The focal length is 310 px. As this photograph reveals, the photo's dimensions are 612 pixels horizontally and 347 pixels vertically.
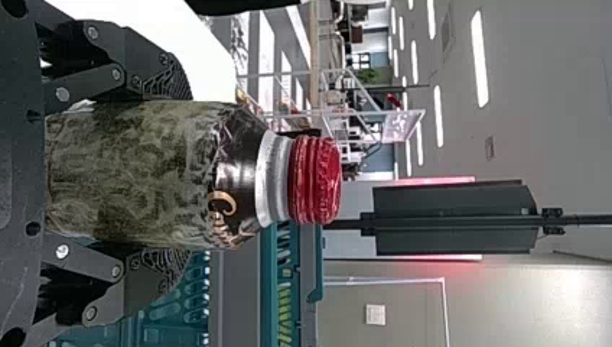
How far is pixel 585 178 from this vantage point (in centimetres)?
237.4

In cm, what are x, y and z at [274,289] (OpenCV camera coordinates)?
(-2.9, 10.8, 28.7)

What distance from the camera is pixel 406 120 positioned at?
1787mm

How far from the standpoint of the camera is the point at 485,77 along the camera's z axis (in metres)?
4.05

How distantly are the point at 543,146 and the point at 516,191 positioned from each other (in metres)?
1.95

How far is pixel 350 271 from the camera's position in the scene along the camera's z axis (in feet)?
7.17

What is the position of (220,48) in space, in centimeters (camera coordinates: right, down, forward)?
(-20.7, -29.8, 75.1)

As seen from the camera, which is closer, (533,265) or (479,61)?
(533,265)

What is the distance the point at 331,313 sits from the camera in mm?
2178

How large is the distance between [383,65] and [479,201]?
236.68 inches

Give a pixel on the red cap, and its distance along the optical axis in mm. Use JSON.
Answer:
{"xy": [316, 181], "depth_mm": 134}

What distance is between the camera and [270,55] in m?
3.97

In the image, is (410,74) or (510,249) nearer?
(510,249)

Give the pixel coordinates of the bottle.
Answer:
(137,174)

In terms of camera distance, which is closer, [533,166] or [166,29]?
[166,29]

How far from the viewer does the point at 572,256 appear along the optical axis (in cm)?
232.2

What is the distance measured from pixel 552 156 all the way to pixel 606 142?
23.54 inches

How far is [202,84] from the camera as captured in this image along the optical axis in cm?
67.1

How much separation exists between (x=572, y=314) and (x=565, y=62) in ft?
6.70
